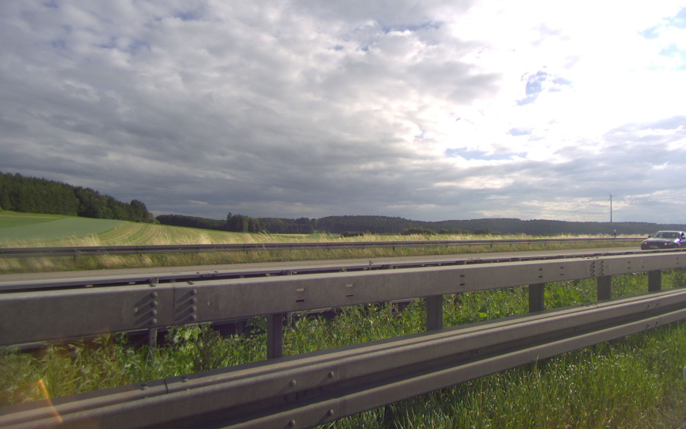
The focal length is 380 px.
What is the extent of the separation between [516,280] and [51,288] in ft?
32.4

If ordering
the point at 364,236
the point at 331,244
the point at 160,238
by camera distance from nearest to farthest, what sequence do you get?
the point at 160,238 → the point at 331,244 → the point at 364,236

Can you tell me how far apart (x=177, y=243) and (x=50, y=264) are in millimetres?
3926

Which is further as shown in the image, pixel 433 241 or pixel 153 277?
pixel 433 241

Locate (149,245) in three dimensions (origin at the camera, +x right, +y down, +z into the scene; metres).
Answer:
(-7.26, 1.14, 13.94)

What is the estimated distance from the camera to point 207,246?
1498cm

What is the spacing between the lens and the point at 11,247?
11.8 metres

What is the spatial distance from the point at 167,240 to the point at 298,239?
6323 mm

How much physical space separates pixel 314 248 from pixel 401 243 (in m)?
4.87

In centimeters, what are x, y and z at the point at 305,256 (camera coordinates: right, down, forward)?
(-169, 182, 1674)

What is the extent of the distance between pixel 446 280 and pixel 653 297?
22.3ft

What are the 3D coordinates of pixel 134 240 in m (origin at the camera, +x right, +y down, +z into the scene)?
(-7.77, 0.94, 13.88)

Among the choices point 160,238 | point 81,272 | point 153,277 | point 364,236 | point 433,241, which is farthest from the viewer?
point 433,241

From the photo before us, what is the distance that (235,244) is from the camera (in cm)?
1559

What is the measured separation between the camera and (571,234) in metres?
31.0

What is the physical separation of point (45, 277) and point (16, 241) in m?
3.59

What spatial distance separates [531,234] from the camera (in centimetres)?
2667

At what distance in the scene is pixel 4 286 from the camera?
867 centimetres

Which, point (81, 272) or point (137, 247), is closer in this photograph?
point (81, 272)

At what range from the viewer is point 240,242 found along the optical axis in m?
15.6

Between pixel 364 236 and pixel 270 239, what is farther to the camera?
pixel 364 236

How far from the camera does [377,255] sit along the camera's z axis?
18.3m

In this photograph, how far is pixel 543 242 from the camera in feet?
89.5
